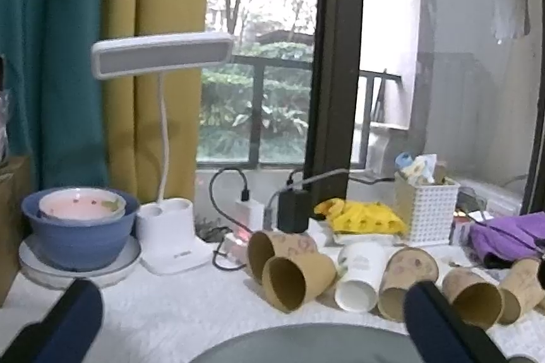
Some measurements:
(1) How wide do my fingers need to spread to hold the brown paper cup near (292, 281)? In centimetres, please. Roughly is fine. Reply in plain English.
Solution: 9 centimetres
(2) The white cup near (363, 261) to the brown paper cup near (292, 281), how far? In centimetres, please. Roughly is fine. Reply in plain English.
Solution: Just about 10 centimetres.
